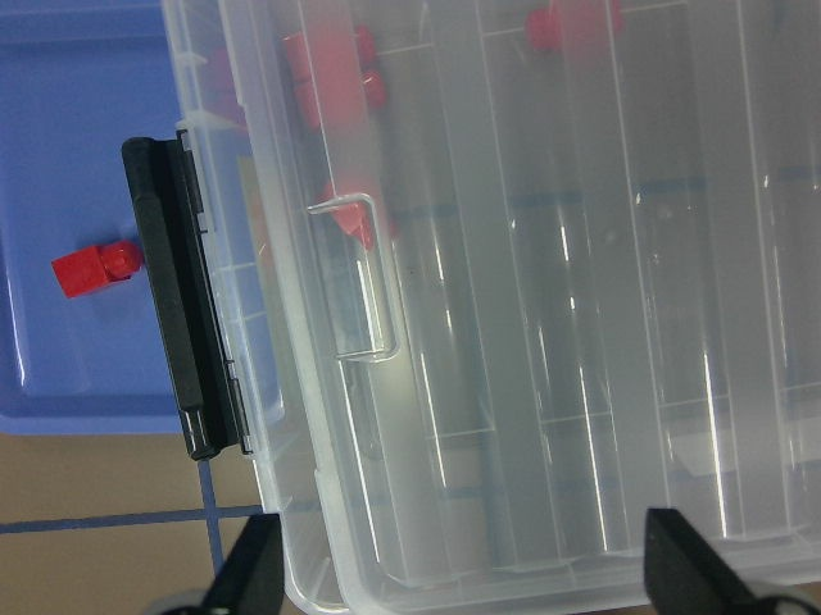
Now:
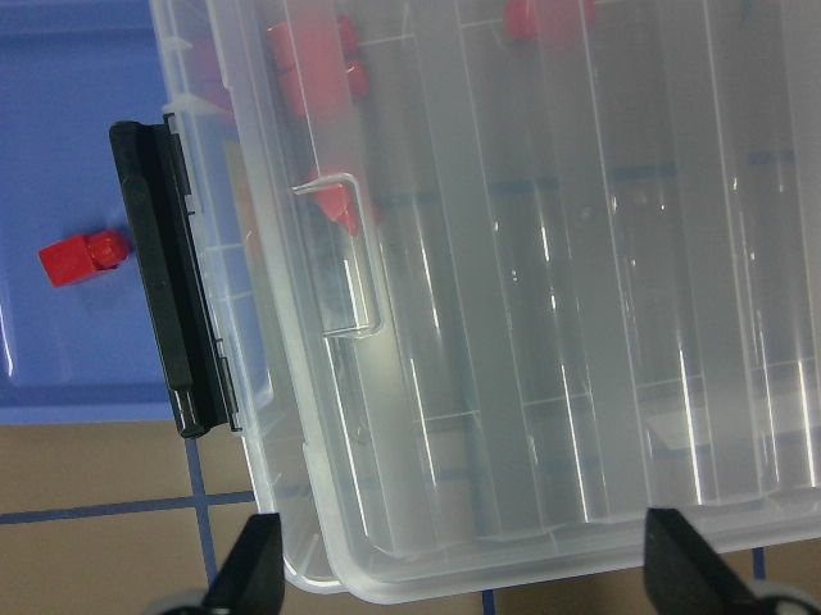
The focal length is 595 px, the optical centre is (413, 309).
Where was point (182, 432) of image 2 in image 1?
[193, 454]
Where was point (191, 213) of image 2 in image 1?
[204, 232]
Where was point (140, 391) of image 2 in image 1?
[152, 403]
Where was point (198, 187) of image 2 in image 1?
[211, 205]
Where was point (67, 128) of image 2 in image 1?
[82, 137]
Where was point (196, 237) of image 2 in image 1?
[209, 257]
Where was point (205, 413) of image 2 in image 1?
[216, 433]
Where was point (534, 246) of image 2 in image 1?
[555, 261]
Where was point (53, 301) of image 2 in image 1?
[67, 311]
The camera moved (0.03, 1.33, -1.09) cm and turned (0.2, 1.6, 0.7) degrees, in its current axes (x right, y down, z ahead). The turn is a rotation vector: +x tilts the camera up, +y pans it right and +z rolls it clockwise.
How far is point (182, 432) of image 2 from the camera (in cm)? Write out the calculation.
Same point in image 1: (193, 454)
Lens distortion: small
Corrected for the turn = (193, 454) rotated by (-0.2, -1.6, -0.7) degrees = (176, 461)
Disparity in y = 461 - 432 = 29 px
Pixels from centre = 461 - 309 = 152 px
Depth = (focal length · move down - pixels from centre · move ahead) / disparity = (595 · 1.33 - 152 · (-1.09)) / 29 = (791.35 - (-165.68)) / 29 = 957.03 / 29 = 33.0 cm
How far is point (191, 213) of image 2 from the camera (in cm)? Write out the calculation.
Same point in image 1: (204, 232)
Lens distortion: small
Corrected for the turn = (204, 232) rotated by (-0.2, -1.6, -0.7) degrees = (184, 236)
Disparity in y = 236 - 213 = 23 px
Pixels from centre = 236 - 309 = -73 px
Depth = (focal length · move down - pixels from centre · move ahead) / disparity = (595 · 1.33 - (-73) · (-1.09)) / 23 = (791.35 - 79.57) / 23 = 711.78 / 23 = 30.9 cm
